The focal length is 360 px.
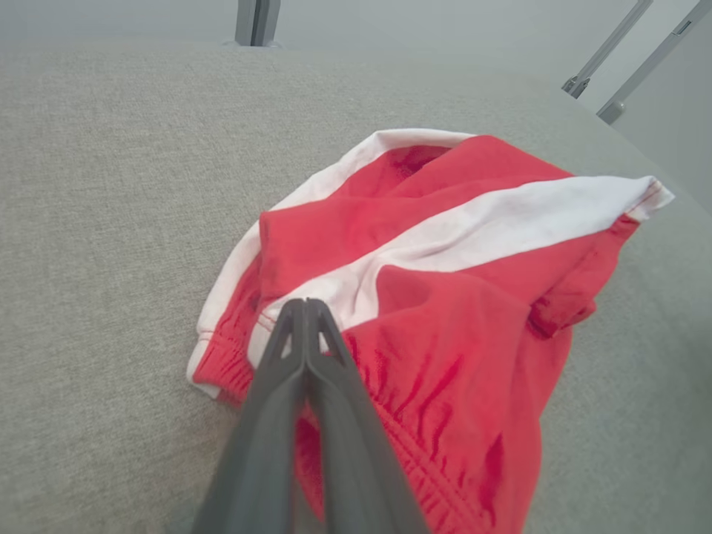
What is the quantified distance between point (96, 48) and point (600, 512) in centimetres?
41.7

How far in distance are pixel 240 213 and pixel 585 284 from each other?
185mm

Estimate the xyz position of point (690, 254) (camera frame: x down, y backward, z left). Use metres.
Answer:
(-0.012, -0.370, -0.317)

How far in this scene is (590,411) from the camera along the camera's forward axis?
0.205 meters

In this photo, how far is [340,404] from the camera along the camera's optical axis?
69 mm

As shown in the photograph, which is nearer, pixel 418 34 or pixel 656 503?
pixel 656 503

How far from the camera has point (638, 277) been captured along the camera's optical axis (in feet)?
0.996

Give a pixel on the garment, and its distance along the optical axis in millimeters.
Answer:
(468,245), 184 millimeters

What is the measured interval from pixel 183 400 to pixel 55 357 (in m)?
0.048

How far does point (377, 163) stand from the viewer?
0.223 m

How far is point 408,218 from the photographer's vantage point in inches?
7.10

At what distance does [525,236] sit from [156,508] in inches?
7.89

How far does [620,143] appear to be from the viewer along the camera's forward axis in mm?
515

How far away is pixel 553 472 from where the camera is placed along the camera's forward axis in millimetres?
176

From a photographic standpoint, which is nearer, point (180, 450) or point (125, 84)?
point (180, 450)

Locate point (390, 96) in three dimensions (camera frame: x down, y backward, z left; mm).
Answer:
(-151, -334, -30)

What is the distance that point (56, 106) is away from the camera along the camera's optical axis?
0.189 m

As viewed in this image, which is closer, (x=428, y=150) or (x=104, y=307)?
(x=104, y=307)
